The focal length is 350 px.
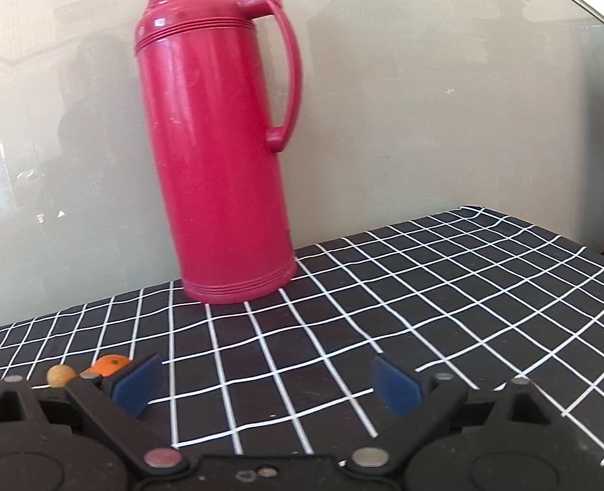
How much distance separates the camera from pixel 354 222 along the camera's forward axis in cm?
52.1

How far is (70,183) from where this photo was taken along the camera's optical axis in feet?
1.230

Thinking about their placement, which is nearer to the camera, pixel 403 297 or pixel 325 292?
pixel 403 297

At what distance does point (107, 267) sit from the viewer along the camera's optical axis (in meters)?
0.419

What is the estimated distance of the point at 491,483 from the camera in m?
0.044

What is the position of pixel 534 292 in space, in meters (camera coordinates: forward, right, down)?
(0.294, 0.235, 0.041)

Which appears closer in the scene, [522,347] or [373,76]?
[522,347]

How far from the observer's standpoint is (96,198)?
39.3 cm

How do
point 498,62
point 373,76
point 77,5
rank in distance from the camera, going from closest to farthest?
point 77,5 → point 373,76 → point 498,62

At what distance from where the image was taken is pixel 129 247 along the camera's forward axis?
42.3 cm

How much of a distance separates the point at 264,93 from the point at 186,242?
0.567 ft

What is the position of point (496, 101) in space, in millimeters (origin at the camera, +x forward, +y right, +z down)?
(555, 372, -277)

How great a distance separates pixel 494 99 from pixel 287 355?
1.968ft

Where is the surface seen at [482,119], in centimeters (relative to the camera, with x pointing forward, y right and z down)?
(55.4, 33.3, -23.4)

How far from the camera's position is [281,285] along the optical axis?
37.5 cm

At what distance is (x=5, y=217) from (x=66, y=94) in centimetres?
18.5

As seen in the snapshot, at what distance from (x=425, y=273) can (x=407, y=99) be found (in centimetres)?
29.0

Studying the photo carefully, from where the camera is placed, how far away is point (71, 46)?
32.3 centimetres

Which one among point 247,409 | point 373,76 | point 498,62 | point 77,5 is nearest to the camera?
point 247,409

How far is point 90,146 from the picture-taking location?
1.223 feet

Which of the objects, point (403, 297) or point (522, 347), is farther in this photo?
point (403, 297)

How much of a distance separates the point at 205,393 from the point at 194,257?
0.160m

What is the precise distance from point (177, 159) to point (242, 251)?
0.371 ft
